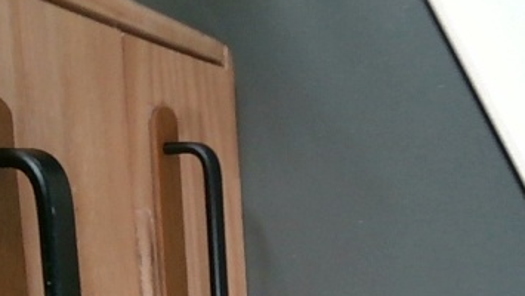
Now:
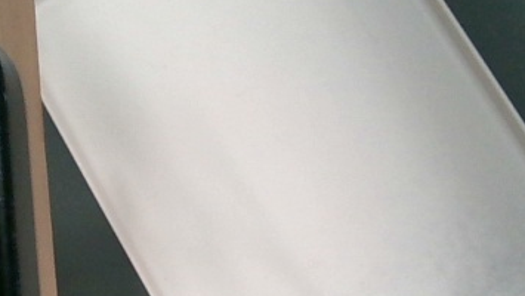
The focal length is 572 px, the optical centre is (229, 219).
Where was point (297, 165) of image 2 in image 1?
out of view
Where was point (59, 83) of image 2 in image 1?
[473, 21]
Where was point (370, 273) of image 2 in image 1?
out of view
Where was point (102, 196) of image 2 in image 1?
[513, 145]
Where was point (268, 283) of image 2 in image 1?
out of view
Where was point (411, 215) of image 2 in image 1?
out of view
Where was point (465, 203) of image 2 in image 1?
out of view
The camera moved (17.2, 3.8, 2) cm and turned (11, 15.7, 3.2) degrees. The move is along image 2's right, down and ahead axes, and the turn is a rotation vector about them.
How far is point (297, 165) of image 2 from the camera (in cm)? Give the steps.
In image 1: out of view, so can't triangulate
Depth by eye ≈ 39.5 cm
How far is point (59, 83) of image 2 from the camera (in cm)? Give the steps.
In image 1: (473, 21)
Lens distortion: small
With the camera's turn undone = (473, 21) rotated by (-11, -15.7, -3.2) degrees = (289, 140)
Shift in x = 289 - 59 = 230 px
Pixels from centre = 289 - 229 = 60 px
Depth = (focal length × move right - pixels from centre × move ahead) / shift = (572 × 17.2 - 60 × 2) / 230 = (9838.4 - 120) / 230 = 9718.4 / 230 = 42.3 cm
